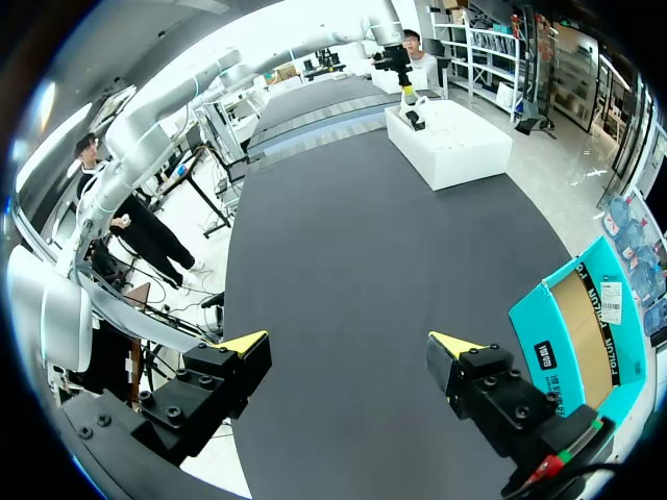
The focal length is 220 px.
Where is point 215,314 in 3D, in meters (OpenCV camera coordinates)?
(-0.741, 0.319, 1.019)

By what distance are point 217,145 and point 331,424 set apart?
2.379 metres

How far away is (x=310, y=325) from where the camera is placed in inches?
18.32

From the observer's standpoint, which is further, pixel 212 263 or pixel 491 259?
pixel 212 263

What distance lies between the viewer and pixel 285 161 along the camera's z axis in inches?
34.83

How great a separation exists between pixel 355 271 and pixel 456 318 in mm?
252

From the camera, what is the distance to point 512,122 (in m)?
2.050

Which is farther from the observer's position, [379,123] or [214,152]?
[214,152]

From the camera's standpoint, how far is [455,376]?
7.3 centimetres

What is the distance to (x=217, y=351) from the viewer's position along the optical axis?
0.074 m

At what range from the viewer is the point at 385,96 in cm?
114.6

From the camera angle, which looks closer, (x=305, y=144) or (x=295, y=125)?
(x=305, y=144)

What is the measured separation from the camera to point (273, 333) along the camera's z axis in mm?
472

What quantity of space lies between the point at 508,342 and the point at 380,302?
0.975 feet

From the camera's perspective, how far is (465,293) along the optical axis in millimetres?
422

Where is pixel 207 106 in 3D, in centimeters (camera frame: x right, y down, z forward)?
(-124.3, -131.7, 128.4)

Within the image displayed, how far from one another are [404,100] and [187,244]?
2.636 meters
